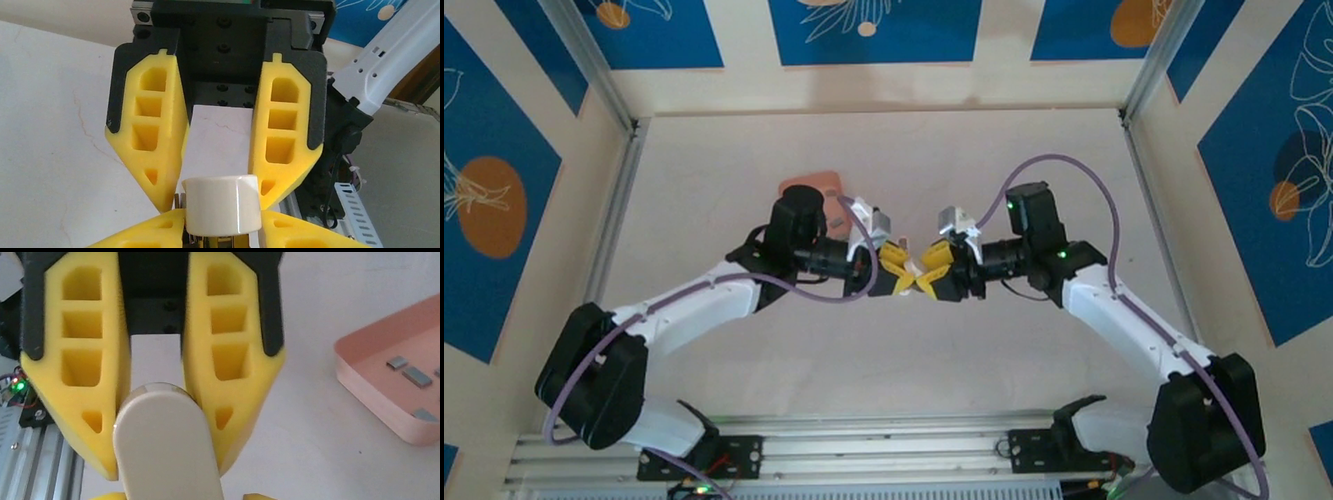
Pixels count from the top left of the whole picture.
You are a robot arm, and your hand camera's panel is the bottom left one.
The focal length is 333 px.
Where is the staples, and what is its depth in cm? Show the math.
Pixel: (418, 377)
Endpoints: (405, 368), (428, 385)
Apparent size = √((428 − 405)² + (385 − 368)²) = 29 px
Actual size ≈ 2.8 cm
Distance = focal length × actual size / apparent size = 333 × 2.8 / 29 = 32.2 cm
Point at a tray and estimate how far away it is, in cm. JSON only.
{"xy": [369, 394], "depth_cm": 31.6}
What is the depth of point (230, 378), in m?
0.105
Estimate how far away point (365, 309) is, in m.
0.442
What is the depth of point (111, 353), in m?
0.090
